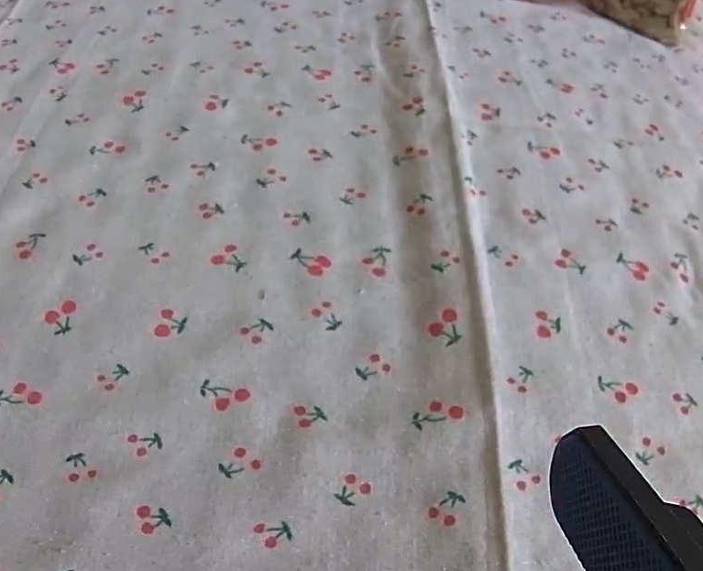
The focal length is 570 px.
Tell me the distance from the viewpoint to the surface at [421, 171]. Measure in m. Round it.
It's about 0.33 m away.
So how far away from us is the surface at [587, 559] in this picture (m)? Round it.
Depth: 0.10 m.
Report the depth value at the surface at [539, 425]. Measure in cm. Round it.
Approximately 24 cm.
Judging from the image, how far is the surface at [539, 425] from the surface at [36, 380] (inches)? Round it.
Roughly 8 in.
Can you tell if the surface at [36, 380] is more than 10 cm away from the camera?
yes
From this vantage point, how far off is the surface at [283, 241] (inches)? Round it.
Close to 12 in.
